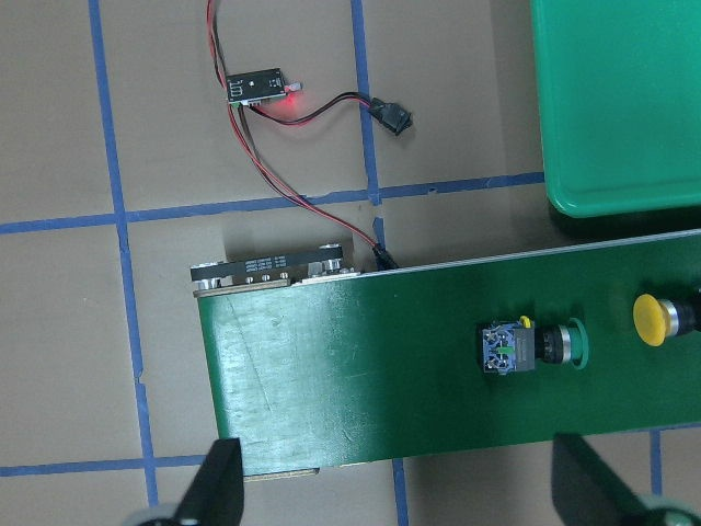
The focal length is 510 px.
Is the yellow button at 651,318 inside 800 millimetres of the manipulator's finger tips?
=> yes
